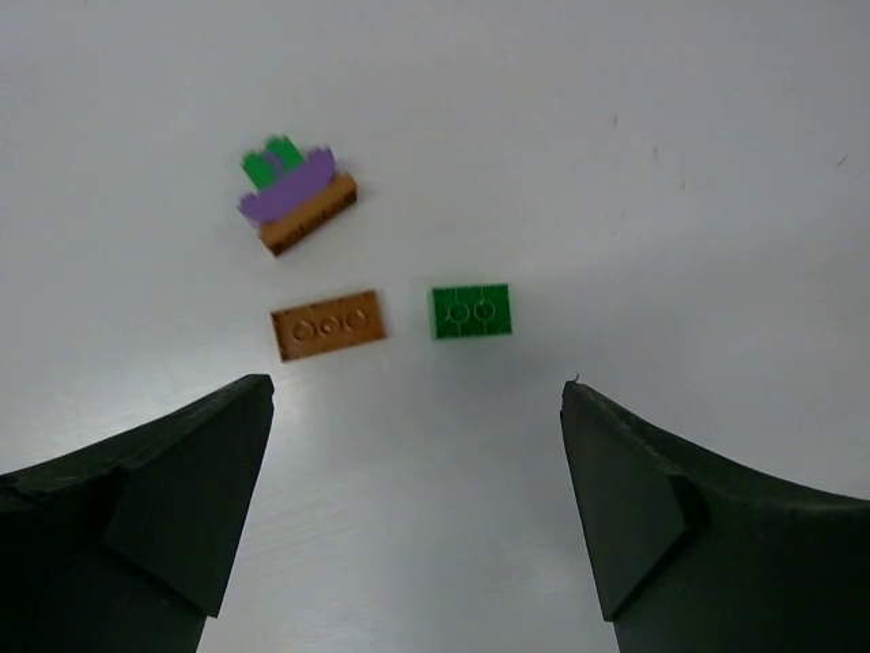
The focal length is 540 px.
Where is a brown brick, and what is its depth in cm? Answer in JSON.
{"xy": [331, 325], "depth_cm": 32.3}
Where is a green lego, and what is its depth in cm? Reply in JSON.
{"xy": [466, 312], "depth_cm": 32.2}
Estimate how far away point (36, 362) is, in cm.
30.6
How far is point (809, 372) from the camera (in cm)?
37.2
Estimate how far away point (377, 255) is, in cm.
33.7
